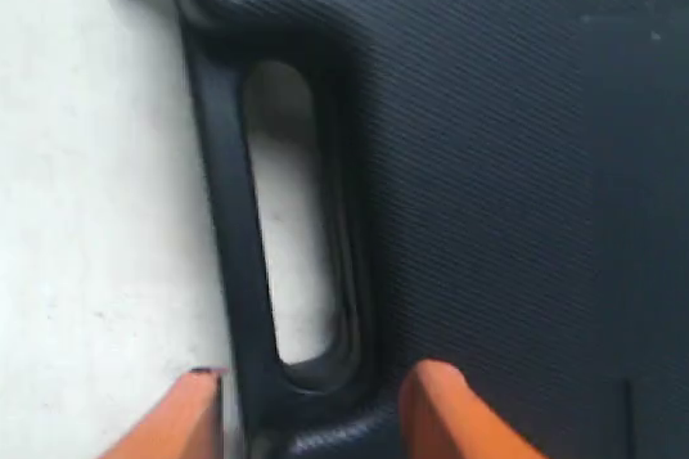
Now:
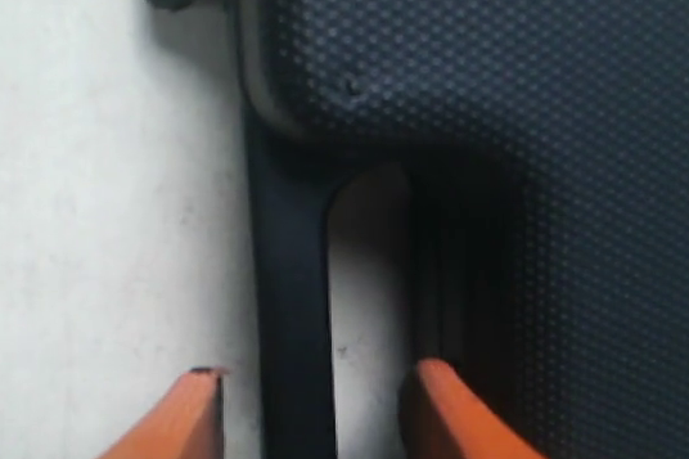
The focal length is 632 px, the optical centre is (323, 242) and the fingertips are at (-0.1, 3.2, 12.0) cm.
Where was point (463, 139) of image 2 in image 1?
[308, 22]
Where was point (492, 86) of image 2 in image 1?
out of view
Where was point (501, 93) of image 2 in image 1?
out of view
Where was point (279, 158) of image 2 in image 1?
[208, 55]
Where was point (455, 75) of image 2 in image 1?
out of view
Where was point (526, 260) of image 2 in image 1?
[362, 124]
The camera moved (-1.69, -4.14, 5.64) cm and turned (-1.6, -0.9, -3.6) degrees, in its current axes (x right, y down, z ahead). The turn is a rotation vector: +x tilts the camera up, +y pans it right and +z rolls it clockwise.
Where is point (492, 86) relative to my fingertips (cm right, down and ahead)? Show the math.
In image 1: out of view, so can't triangulate
Estimated depth ≈ 10.2 cm
Right of the camera = (x - centre x) × depth / focal length = (492 - 323) × 10.2 / 632 = 2.7 cm
Down from the camera = (y - centre y) × depth / focal length = (86 - 242) × 10.2 / 632 = -2.5 cm
From the fingertips = (right, down, depth) - fingertips = (2.7, -2.5, 10.2) - (-0.1, 3.2, 12.0) = (2.8, -5.7, -1.8) cm
Between the fingers? no
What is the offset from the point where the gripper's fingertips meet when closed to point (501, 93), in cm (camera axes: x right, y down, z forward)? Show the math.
In image 1: out of view, so can't triangulate
Estimated depth ≈ 10.3 cm
Right of the camera = (x - centre x) × depth / focal length = (501 - 323) × 10.3 / 632 = 2.9 cm
Down from the camera = (y - centre y) × depth / focal length = (93 - 242) × 10.3 / 632 = -2.4 cm
From the fingertips = (right, down, depth) - fingertips = (2.9, -2.4, 10.3) - (-0.1, 3.2, 12.0) = (3.0, -5.6, -1.7) cm
Between the fingers? no
